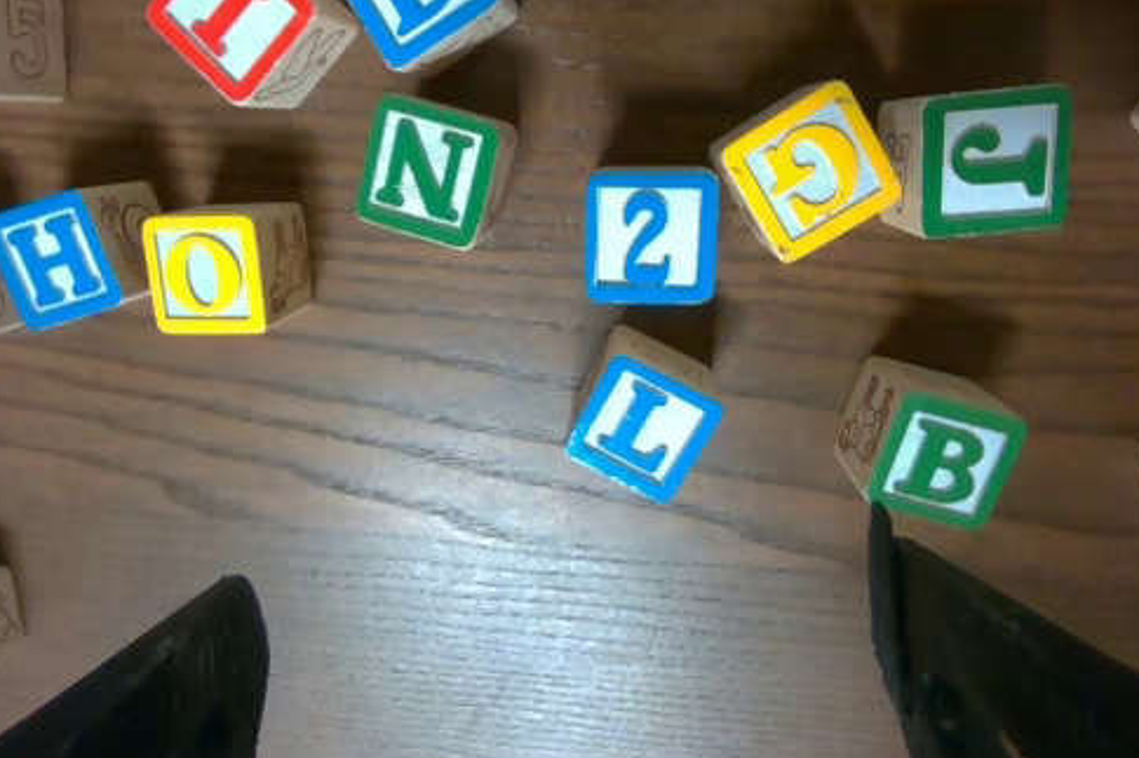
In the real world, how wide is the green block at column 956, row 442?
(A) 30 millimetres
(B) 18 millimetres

A

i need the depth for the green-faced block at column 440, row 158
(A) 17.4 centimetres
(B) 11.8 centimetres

A

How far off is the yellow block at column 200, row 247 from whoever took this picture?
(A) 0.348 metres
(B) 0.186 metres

B

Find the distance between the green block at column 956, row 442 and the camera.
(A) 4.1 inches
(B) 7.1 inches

B

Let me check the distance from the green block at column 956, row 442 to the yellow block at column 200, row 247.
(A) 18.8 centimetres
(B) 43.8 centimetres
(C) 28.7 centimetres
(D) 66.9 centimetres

A

